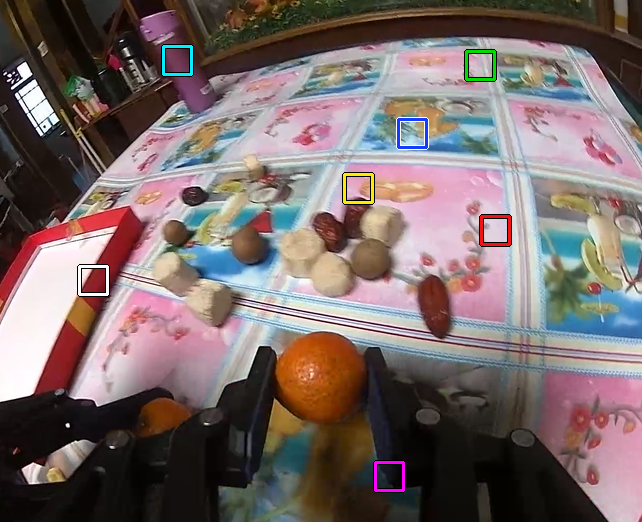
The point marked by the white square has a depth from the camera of 0.229 meters.
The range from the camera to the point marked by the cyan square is 0.448 meters.
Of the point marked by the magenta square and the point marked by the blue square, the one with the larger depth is the point marked by the blue square.
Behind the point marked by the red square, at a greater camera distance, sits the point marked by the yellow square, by 0.058 meters.
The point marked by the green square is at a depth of 0.339 meters.
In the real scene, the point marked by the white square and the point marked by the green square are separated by 0.511 meters, point to point.
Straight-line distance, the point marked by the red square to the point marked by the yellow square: 0.104 meters.
